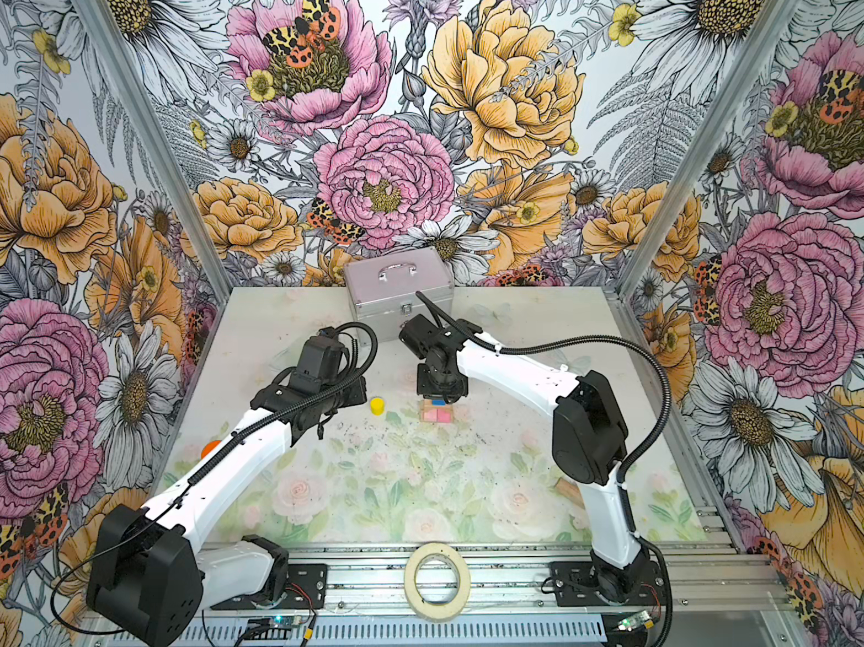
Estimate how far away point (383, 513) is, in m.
0.84
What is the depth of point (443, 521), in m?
0.83
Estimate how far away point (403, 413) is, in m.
0.98
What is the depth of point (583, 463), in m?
0.54
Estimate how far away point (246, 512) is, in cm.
83.2
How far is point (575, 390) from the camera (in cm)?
55.1
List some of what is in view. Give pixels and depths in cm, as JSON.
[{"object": "masking tape roll", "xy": [457, 604], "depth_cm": 70.8}]
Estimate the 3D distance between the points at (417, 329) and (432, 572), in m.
0.46
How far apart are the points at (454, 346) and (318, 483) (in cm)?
44.9
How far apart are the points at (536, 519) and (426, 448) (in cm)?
25.9
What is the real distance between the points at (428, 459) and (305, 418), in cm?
41.1
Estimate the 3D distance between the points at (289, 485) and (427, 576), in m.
0.33
